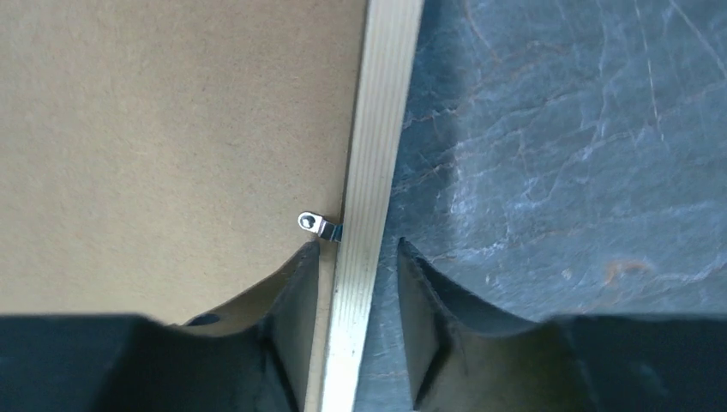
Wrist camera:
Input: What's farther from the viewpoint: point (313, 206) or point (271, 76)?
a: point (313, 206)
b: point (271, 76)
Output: a
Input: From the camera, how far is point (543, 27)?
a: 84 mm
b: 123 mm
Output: b
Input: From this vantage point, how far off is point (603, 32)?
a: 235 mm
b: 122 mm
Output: b
